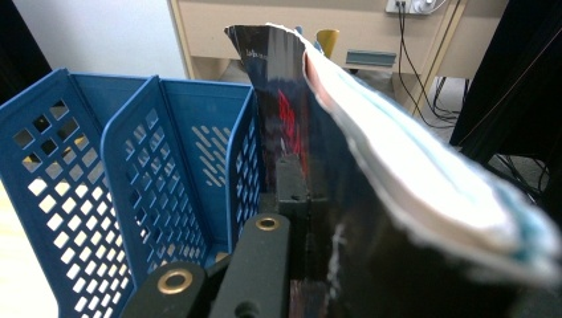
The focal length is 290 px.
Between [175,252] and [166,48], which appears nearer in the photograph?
[175,252]

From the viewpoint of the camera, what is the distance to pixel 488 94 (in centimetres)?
103.1

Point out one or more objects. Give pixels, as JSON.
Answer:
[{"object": "magazine", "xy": [370, 172]}]

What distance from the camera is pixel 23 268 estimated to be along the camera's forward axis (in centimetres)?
39.6

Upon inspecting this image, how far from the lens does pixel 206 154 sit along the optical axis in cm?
29.0

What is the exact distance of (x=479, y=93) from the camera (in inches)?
41.14

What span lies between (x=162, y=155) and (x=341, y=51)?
4.005ft

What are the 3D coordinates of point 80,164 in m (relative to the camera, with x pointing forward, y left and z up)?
(0.265, 0.185, -0.006)

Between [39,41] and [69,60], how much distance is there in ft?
0.485

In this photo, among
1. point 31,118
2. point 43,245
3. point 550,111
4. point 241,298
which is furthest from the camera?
point 550,111

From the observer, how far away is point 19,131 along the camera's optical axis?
0.726 ft

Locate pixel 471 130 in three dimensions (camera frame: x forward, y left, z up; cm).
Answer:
(114.7, -76.5, 11.3)

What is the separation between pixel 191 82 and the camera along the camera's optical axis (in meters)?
0.232

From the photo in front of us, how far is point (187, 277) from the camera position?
5.9 cm

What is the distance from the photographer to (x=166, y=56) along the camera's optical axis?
4.696 ft

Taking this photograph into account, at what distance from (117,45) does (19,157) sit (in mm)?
1474

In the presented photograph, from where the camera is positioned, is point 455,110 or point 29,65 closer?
point 29,65

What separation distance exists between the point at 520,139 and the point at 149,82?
53.25 inches
